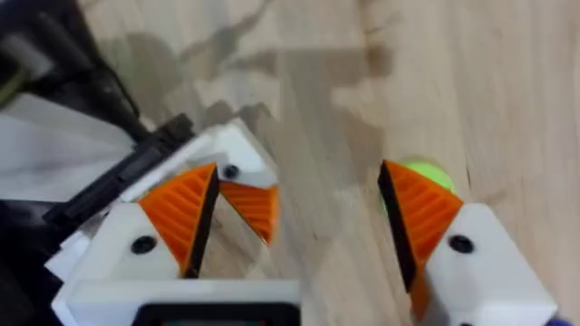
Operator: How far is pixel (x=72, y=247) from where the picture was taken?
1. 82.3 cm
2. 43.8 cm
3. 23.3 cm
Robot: 3
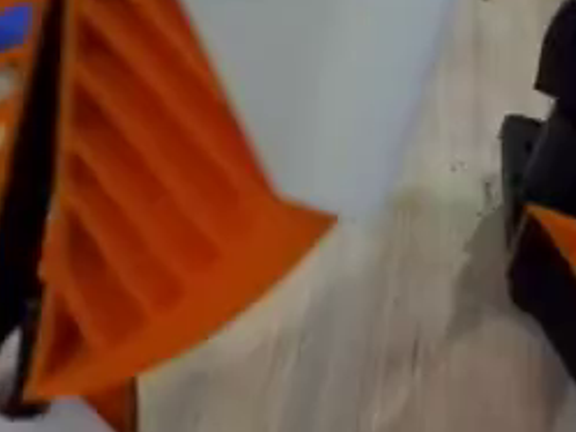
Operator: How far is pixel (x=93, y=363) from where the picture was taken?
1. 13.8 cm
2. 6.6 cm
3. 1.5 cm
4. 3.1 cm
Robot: 1
